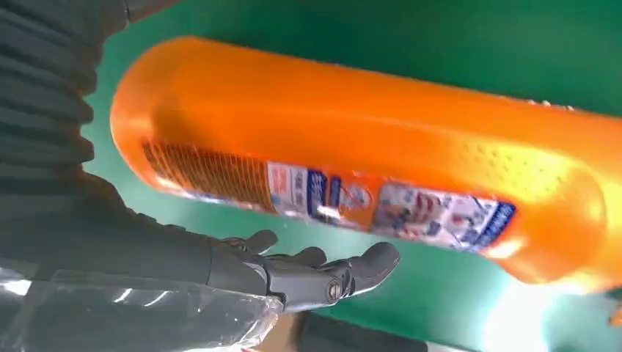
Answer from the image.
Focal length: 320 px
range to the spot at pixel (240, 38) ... 6.9 inches
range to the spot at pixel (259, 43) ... 6.9 inches
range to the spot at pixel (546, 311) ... 14.0 inches
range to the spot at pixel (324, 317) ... 28.3 inches
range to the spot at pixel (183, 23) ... 7.0 inches
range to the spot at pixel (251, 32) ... 6.8 inches
